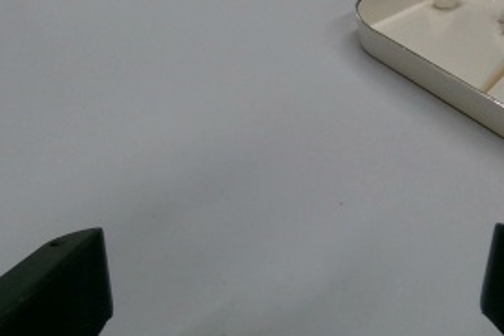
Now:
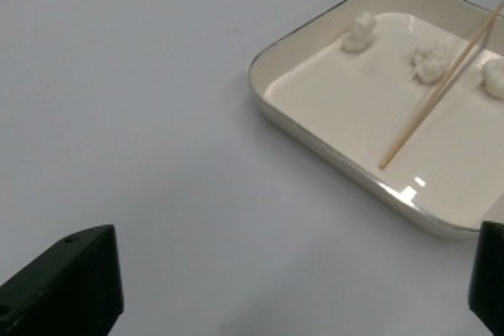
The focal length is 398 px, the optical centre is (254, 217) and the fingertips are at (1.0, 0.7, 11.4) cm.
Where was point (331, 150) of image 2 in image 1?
[440, 70]
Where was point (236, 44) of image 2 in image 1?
out of view
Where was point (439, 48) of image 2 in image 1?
out of view
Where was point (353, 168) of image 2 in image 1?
[463, 87]
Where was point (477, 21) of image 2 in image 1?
out of view
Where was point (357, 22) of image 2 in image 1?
out of view
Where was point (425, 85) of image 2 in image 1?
out of view
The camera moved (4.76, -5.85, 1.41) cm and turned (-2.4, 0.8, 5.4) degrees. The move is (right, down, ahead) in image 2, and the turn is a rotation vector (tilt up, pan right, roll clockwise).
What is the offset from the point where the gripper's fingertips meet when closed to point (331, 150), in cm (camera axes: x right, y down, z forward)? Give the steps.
Match in image 1: (440, 70)
Lens distortion: small
Without the rotation = (440, 70) rotated by (2.4, -0.8, -5.4) degrees = (421, 35)
Parallax in y = 35 − 150 = -115 px
Pixels from centre = 35 − 217 = -182 px
Depth = (focal length × move down − pixels from centre × move ahead) / parallax = (398 × (-5.85) − (-182) × 1.41) / (-115) = (-2328.3 − (-256.62)) / (-115) = -2071.68 / (-115) = 18.0 cm
Right of the camera = (x − centre x) × depth / focal length = (331 − 254) × 18.0 / 398 = 3.5 cm
Down from the camera = (y − centre y) × depth / focal length = (150 − 217) × 18.0 / 398 = -3.0 cm
Offset = (right, down, depth) − fingertips = (3.5, -3.0, 18.0) − (1.0, 0.7, 11.4) = (2.5, -3.7, 6.6) cm
Would closing now pinch that exact spot? no
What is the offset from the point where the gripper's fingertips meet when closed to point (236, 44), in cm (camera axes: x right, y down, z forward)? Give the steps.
Match in image 1: out of view, so can't triangulate
Depth by eye ≈ 25.0 cm
Right of the camera = (x − centre x) × depth / focal length = (236 − 254) × 25.0 / 398 = -1.1 cm
Down from the camera = (y − centre y) × depth / focal length = (44 − 217) × 25.0 / 398 = -10.9 cm
Offset = (right, down, depth) − fingertips = (-1.1, -10.9, 25.0) − (1.0, 0.7, 11.4) = (-2.1, -11.6, 13.6) cm
Would closing now pinch that exact spot? no
